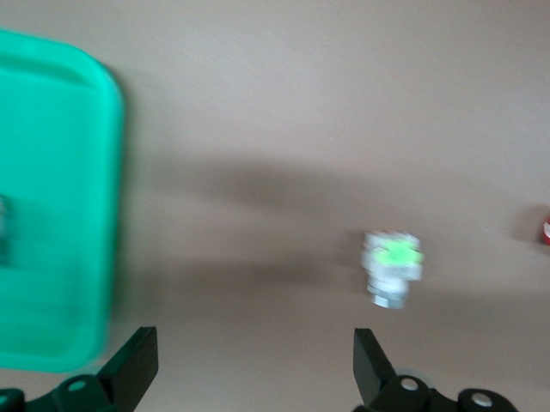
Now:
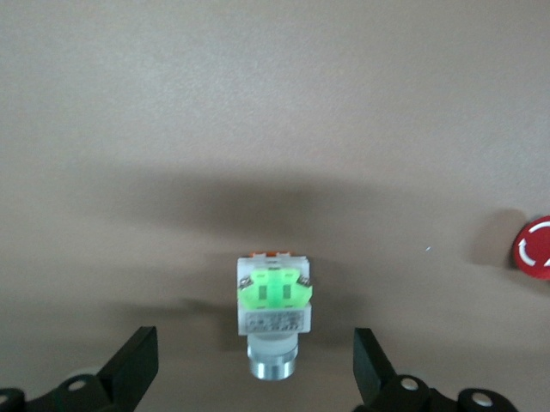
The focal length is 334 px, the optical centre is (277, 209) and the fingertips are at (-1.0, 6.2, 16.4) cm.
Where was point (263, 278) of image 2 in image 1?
[393, 247]
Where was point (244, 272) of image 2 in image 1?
[378, 243]
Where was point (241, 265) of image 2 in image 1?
[373, 239]
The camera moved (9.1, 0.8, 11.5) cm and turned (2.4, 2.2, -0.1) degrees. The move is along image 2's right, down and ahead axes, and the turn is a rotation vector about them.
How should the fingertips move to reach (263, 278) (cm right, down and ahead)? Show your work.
Same point in image 1: (393, 247)
Lens distortion: small
Without the rotation = (393, 247) rotated by (-2.4, -2.2, 0.1) degrees = (379, 261)
Shift in x = 379 - 263 = 116 px
Pixels from centre = 379 - 277 = 102 px
Depth = (focal length * move right - pixels from centre * move ahead) / shift = (334 * 9.1 - 102 * 11.5) / 116 = (3039.4 - 1173) / 116 = 1866.4 / 116 = 16.1 cm
Right of the camera = (x - centre x) * depth / focal length = (263 - 277) * 16.1 / 334 = -0.7 cm
Down from the camera = (y - centre y) * depth / focal length = (278 - 209) * 16.1 / 334 = 3.3 cm
Offset = (right, down, depth) - fingertips = (-0.7, 3.3, 16.1) - (-1.0, 6.2, 16.4) = (0.3, -2.9, -0.3) cm
Between the fingers? no
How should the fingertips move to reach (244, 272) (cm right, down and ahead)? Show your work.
Same point in image 1: (378, 243)
Lens distortion: small
Without the rotation = (378, 243) rotated by (-2.4, -2.2, 0.1) degrees = (365, 257)
Shift in x = 365 - 244 = 121 px
Pixels from centre = 365 - 277 = 88 px
Depth = (focal length * move right - pixels from centre * move ahead) / shift = (334 * 9.1 - 88 * 11.5) / 121 = (3039.4 - 1012) / 121 = 2027.4 / 121 = 16.8 cm
Right of the camera = (x - centre x) * depth / focal length = (244 - 277) * 16.8 / 334 = -1.7 cm
Down from the camera = (y - centre y) * depth / focal length = (272 - 209) * 16.8 / 334 = 3.2 cm
Offset = (right, down, depth) - fingertips = (-1.7, 3.2, 16.8) - (-1.0, 6.2, 16.4) = (-0.7, -3.0, 0.4) cm
Between the fingers? no
